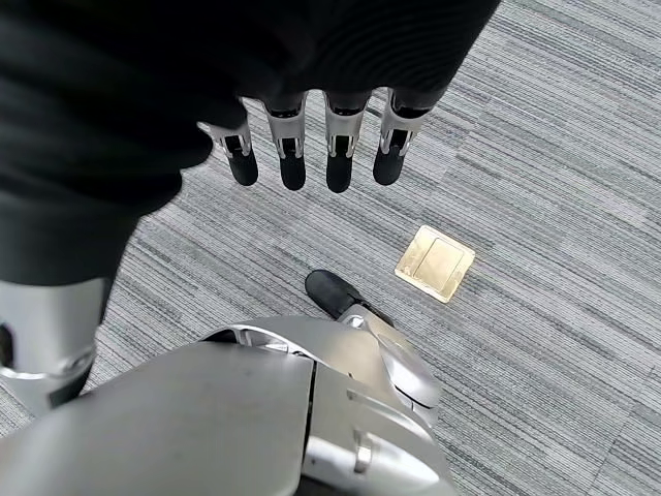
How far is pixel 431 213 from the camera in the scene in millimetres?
599

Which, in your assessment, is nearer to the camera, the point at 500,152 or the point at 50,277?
the point at 50,277

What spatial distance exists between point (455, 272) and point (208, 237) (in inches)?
18.26

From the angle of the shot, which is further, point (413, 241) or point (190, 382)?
point (413, 241)

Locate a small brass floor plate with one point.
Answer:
(436, 262)

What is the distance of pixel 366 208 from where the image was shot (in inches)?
23.96

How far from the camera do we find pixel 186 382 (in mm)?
68

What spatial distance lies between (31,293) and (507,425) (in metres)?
0.670

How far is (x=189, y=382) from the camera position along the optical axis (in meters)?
0.068

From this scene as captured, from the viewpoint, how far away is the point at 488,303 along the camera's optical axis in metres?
0.572

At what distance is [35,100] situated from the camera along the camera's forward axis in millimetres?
35

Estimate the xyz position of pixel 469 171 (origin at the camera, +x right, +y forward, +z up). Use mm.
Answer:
(285, 603, 171)

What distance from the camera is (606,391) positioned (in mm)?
536

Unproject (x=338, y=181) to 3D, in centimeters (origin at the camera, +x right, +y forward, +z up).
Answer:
(1.3, 18.7, 4.8)

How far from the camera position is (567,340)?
55.2cm

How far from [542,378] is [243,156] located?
2.009 ft

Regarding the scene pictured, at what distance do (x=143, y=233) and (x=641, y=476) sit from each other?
3.168 ft
